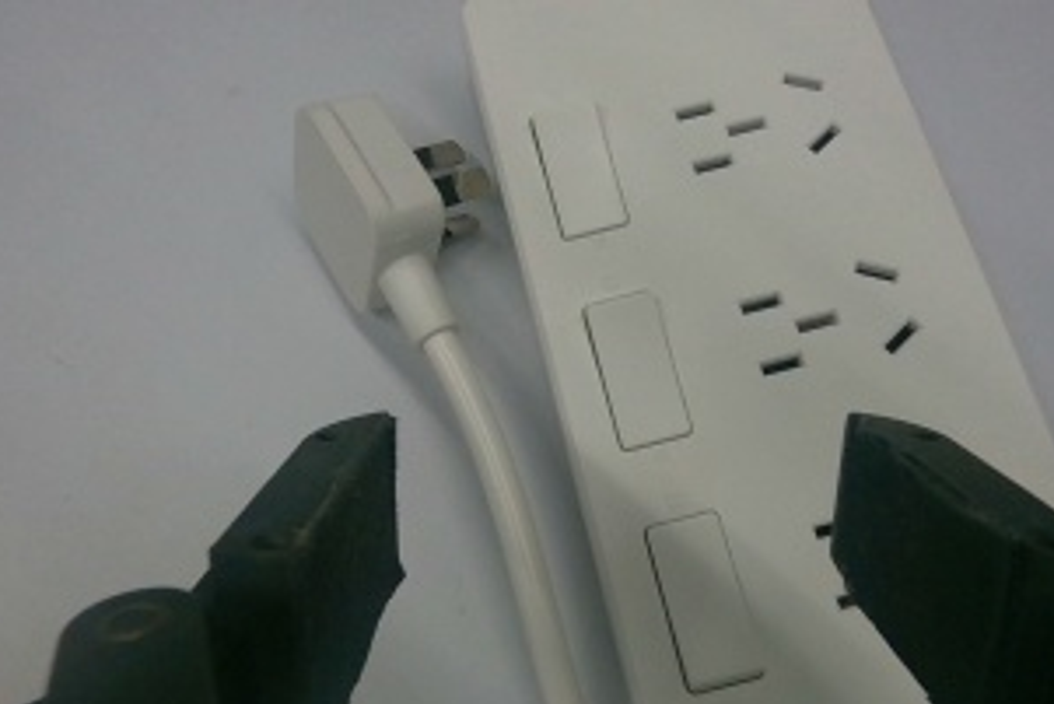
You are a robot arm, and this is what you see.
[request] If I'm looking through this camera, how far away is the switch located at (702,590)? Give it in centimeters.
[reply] 13.3
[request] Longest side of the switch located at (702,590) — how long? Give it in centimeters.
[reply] 2.9
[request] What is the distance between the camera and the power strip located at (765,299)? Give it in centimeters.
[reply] 14.7
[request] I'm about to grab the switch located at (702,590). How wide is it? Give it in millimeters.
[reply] 13
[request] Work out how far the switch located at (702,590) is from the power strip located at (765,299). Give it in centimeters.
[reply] 5.7
